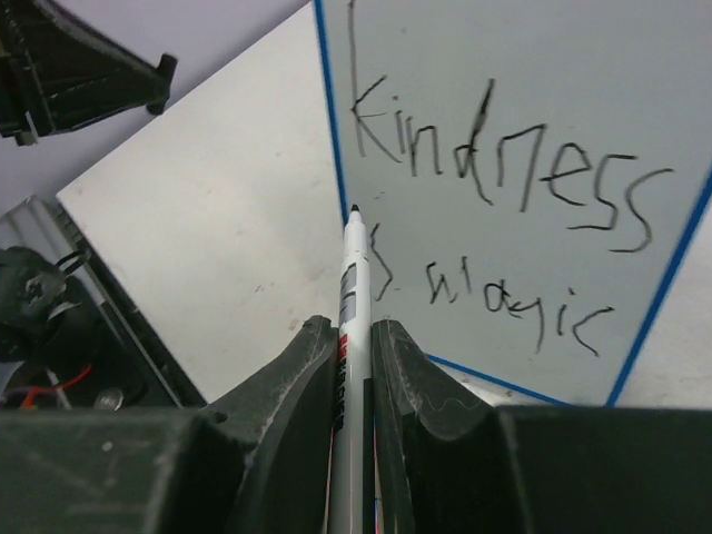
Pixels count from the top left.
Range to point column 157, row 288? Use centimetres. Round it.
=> Its depth is about 54 centimetres.
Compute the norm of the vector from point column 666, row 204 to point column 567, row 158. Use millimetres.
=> approx 52 millimetres
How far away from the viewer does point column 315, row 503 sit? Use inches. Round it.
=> Roughly 3 inches.
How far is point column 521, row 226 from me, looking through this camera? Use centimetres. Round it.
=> Looks like 28 centimetres.
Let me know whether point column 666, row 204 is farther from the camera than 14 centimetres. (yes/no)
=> yes
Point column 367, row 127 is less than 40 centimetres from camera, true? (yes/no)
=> yes
